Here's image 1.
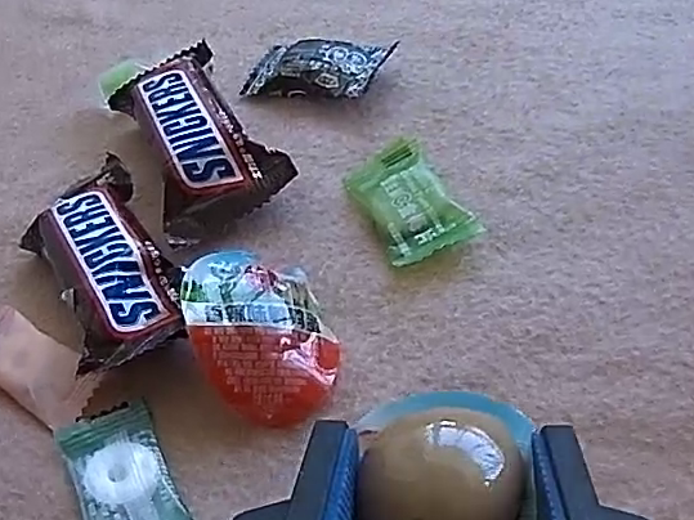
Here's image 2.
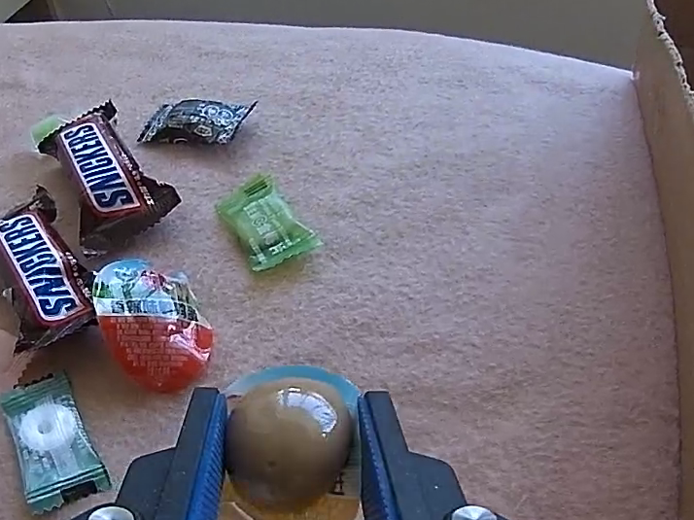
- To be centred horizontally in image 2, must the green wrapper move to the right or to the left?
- Right.
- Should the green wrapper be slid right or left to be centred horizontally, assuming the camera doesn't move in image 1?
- Right.
